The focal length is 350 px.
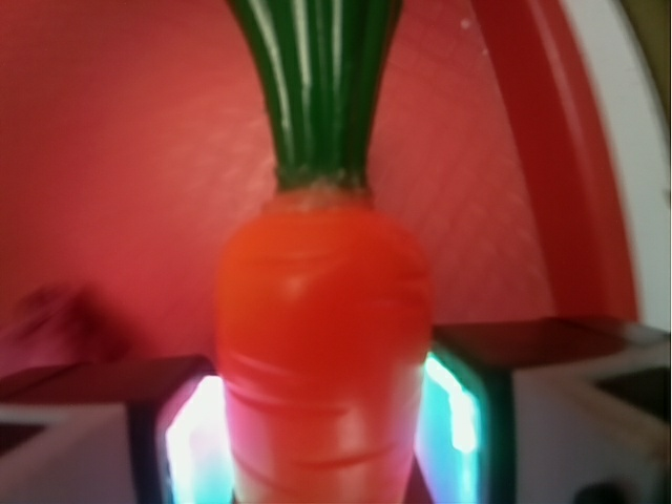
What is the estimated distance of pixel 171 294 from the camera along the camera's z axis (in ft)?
0.357

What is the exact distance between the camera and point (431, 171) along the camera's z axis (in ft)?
0.348

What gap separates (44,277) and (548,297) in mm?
165

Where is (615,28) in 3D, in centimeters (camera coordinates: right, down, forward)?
(9.7, -7.4, 9.8)

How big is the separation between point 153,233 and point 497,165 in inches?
4.29

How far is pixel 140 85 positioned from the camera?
0.337ft

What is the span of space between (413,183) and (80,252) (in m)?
0.108

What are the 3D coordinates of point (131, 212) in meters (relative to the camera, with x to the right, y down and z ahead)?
(-0.058, -0.014, 0.106)

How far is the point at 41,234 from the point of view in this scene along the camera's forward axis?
4.23 inches

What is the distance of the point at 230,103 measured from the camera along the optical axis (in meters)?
0.103

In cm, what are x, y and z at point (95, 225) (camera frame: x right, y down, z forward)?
(-7.1, -1.0, 10.7)

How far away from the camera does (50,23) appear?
0.102 m

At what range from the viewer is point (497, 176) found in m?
0.106

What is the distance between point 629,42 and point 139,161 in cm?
16.3

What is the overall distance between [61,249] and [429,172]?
0.395ft

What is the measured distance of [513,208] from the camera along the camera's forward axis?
0.351 ft

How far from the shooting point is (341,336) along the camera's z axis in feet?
0.200
